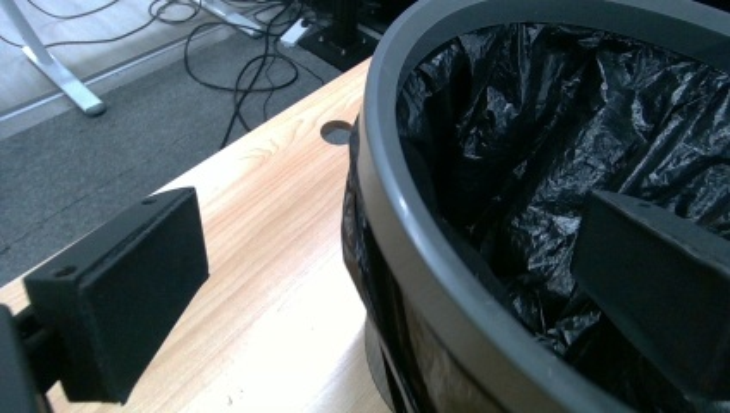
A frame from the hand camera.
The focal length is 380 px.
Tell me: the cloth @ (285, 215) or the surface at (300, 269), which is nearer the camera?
This photo doesn't show any cloth.

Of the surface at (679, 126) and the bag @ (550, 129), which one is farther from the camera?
The bag @ (550, 129).

